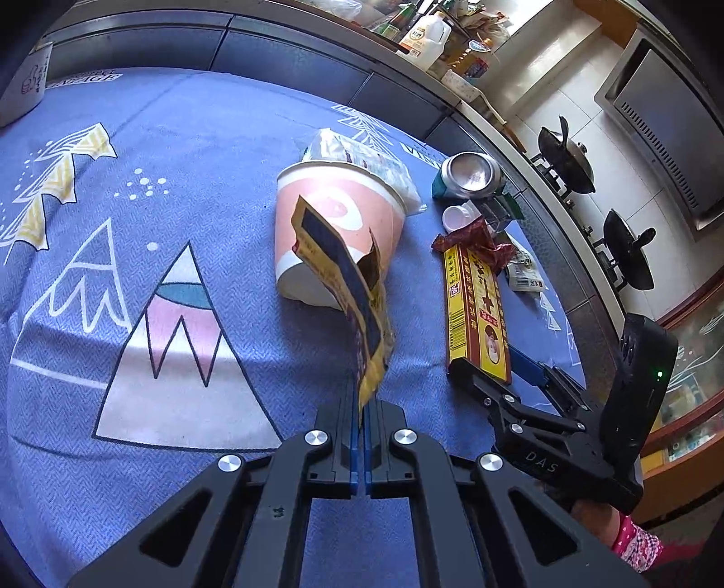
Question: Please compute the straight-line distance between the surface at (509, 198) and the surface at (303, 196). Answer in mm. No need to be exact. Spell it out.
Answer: two hundred ninety-six millimetres

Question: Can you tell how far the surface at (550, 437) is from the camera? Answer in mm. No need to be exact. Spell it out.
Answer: one hundred eleven millimetres

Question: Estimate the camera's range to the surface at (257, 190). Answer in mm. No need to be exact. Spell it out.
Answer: one hundred seventy-one millimetres

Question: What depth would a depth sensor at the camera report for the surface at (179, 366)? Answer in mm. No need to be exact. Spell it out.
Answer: one hundred three millimetres

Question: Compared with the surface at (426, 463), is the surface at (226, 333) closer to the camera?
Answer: nope

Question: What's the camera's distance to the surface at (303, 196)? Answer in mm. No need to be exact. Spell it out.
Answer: one hundred forty-four millimetres

